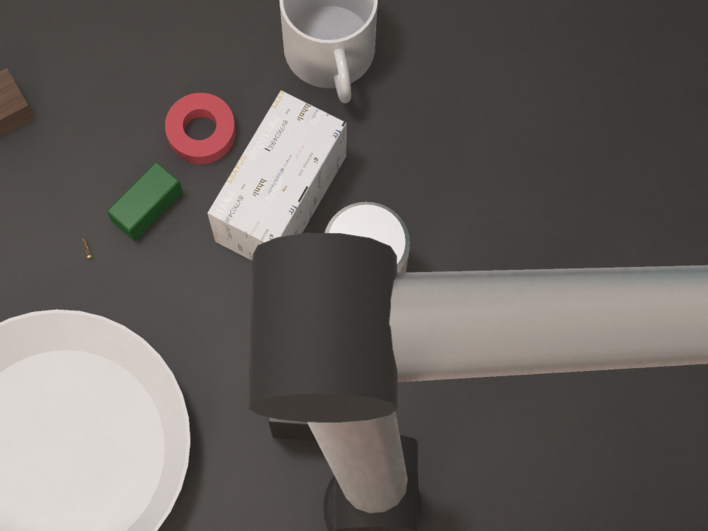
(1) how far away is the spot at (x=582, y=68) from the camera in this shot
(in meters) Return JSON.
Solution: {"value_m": 1.34}
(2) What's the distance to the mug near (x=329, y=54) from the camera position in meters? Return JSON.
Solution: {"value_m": 1.26}
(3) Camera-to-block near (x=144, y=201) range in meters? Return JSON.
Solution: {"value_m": 1.26}
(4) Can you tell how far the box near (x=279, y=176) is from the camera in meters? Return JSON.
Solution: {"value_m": 1.22}
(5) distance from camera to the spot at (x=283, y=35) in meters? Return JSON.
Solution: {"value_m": 1.30}
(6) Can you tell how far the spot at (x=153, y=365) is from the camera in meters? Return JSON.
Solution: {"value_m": 1.22}
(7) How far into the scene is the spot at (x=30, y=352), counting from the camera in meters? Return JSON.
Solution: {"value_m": 1.25}
